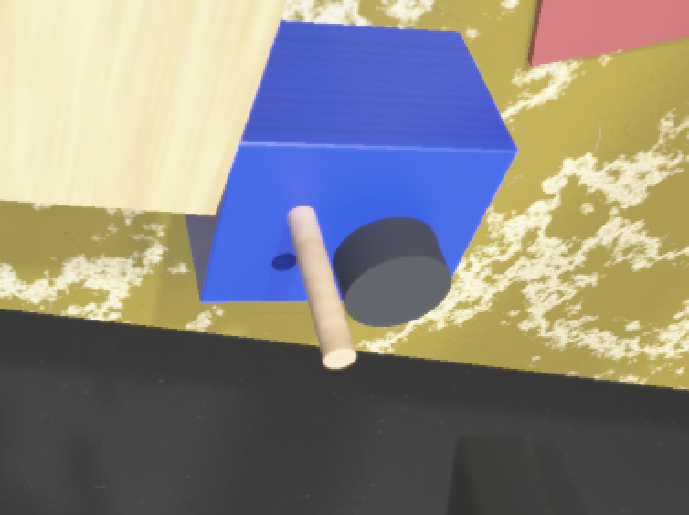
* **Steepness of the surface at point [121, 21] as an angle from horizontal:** 0°
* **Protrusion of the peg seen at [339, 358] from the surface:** 4.6 cm
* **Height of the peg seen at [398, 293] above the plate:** 1.4 cm
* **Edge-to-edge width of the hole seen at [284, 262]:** 0.7 cm
